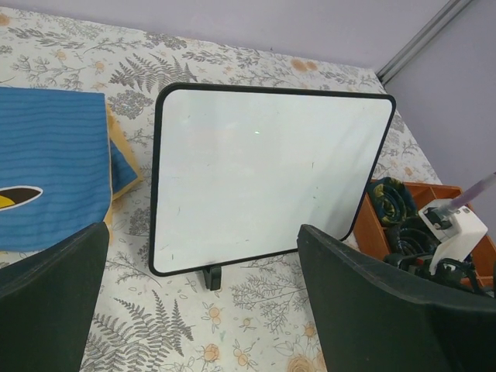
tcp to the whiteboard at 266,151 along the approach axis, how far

Measured along the approach axis, the fingertips are short of the whiteboard at 266,151 by 17.5 cm.

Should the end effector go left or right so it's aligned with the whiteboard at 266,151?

The side of the gripper that the whiteboard at 266,151 is on is the right.

